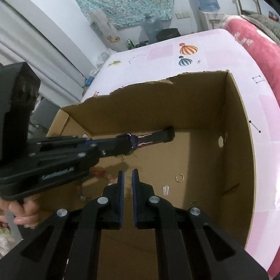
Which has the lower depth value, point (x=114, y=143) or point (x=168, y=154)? Point (x=114, y=143).
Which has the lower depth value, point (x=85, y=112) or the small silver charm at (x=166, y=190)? The small silver charm at (x=166, y=190).
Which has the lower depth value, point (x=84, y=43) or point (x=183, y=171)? Point (x=183, y=171).
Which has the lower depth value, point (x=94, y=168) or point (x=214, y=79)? Point (x=214, y=79).
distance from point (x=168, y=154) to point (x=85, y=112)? ~6.5 in.
